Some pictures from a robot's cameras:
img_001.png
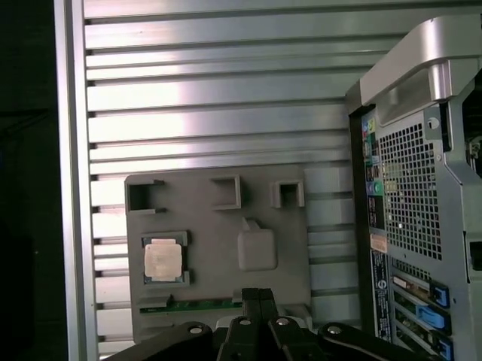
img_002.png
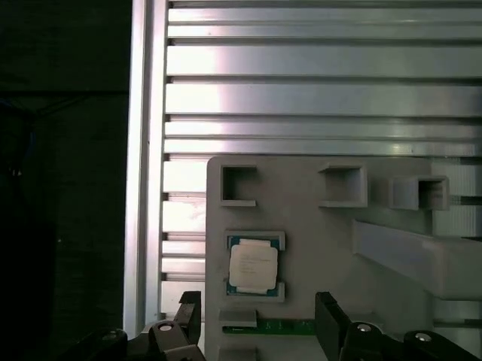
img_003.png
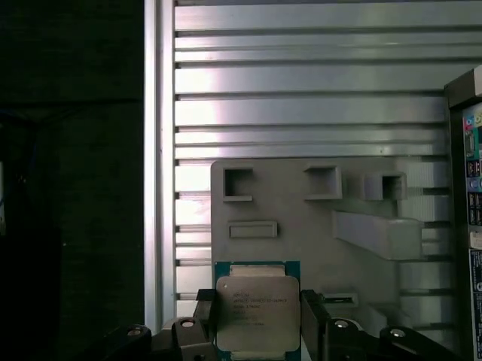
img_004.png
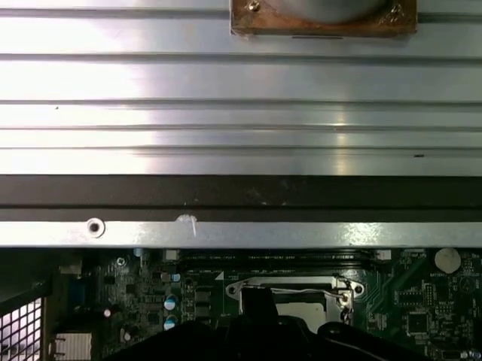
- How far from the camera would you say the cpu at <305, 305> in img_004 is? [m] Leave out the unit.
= 0.213
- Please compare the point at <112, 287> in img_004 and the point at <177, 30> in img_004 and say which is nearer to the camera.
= point at <112, 287> in img_004
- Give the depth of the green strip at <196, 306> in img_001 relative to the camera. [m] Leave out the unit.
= 0.344
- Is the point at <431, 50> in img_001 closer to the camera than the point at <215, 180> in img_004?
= no
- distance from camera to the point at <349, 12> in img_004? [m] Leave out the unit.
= 0.238
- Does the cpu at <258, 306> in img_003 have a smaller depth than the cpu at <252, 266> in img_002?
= yes
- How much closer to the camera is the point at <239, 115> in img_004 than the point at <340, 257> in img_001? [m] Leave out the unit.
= 0.111
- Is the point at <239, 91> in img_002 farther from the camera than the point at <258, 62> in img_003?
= no
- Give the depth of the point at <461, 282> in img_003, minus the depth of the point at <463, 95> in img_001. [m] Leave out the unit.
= 0.113
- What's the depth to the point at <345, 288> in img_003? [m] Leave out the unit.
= 0.343
